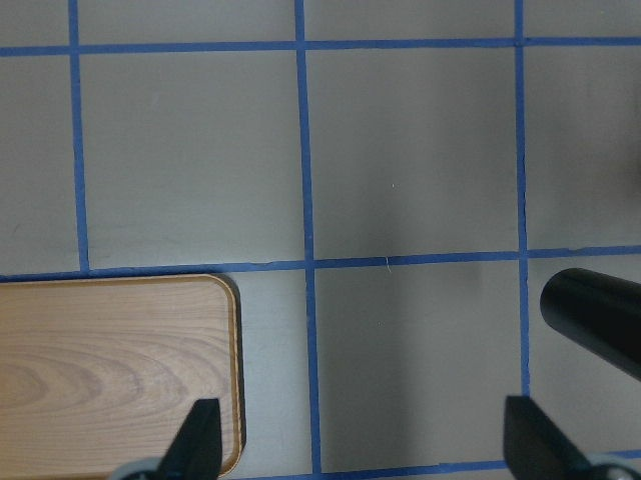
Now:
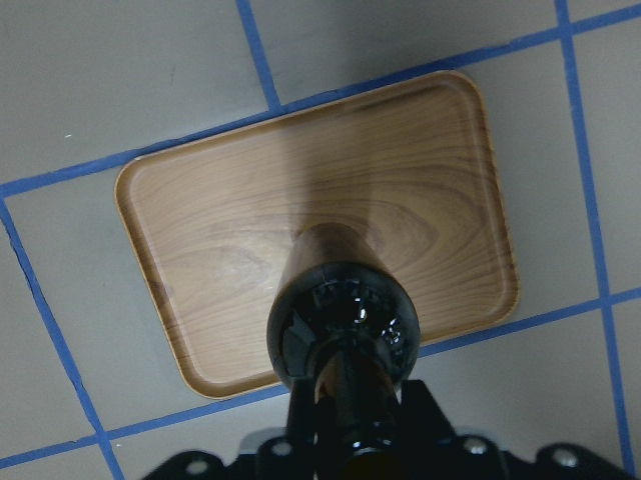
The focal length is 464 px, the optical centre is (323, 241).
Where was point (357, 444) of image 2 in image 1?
out of view
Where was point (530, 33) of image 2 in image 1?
[283, 260]
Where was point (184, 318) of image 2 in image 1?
out of view
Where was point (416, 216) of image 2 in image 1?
[173, 375]
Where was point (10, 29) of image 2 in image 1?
out of view
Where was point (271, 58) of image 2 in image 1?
[91, 235]
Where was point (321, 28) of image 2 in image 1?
[132, 223]
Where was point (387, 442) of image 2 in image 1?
moved
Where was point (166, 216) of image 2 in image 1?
out of view
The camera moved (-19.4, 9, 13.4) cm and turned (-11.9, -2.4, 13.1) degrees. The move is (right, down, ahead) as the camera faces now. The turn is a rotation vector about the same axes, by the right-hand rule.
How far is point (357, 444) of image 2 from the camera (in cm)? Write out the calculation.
Match in image 1: out of view, so can't triangulate
Depth by eye ≈ 12.8 cm
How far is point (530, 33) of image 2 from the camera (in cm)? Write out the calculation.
Match in image 1: (283, 260)
Lens distortion: small
Without the rotation = (283, 260) rotated by (11.9, 2.4, -13.1) degrees = (296, 170)
Disparity in x = 296 - 530 = -234 px
Pixels from centre = 296 - 323 = -27 px
Depth = (focal length * move right - pixels from centre * move ahead) / disparity = (464 * (-19.4) - (-27) * 13.4) / (-234) = (-9001.6 - (-361.8)) / (-234) = -8639.8 / (-234) = 36.9 cm
